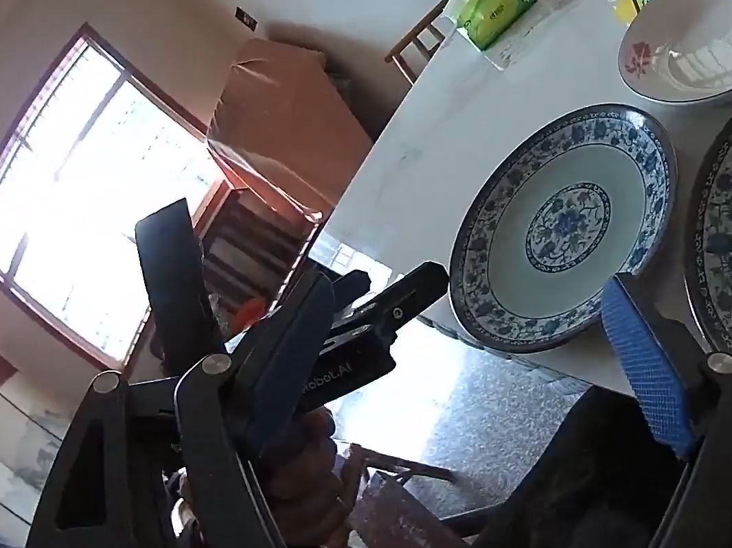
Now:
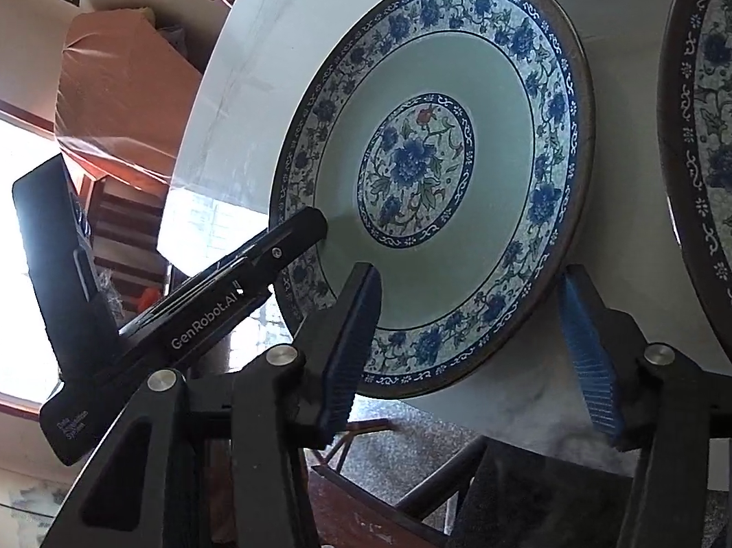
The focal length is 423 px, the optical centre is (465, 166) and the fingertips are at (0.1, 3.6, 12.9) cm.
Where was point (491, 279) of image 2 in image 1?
[599, 294]
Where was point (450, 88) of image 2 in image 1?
[603, 182]
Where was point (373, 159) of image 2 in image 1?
[543, 216]
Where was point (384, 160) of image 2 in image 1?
[551, 218]
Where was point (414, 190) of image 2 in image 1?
[566, 239]
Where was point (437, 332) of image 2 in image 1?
[558, 320]
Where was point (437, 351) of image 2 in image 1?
[556, 329]
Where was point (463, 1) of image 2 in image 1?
[621, 128]
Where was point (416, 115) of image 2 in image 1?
[578, 195]
